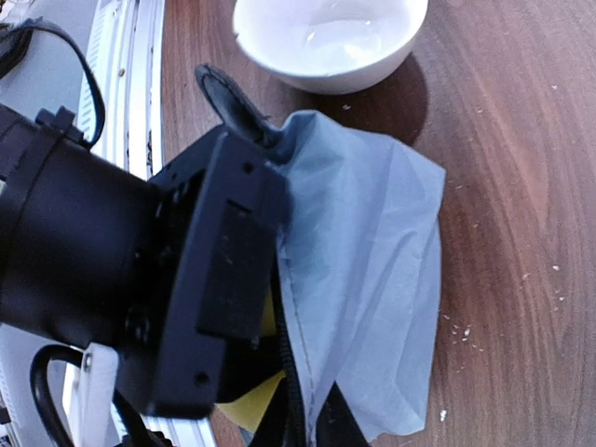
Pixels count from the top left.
### Tell me the distance from the viewpoint to the spot at pixel (548, 386). Answer in millimeters. Use a full sentence.
As far as I can tell, the spot at pixel (548, 386) is 153 millimeters from the camera.

### The spot at pixel (476, 385) is how far from the camera (millimeters)? Use a full sentence.
The scene depth at the spot at pixel (476, 385) is 170 millimeters.

### Between the spot at pixel (233, 277) and the spot at pixel (480, 260), what's closest to the camera? Use a full sentence.
For the spot at pixel (233, 277) versus the spot at pixel (480, 260), closer to the camera is the spot at pixel (233, 277).

### Looking at this photo, what's the depth of the spot at pixel (104, 288) (millimeters)? Use a full sentence.
Relative to the camera, the spot at pixel (104, 288) sits at a depth of 61 millimeters.

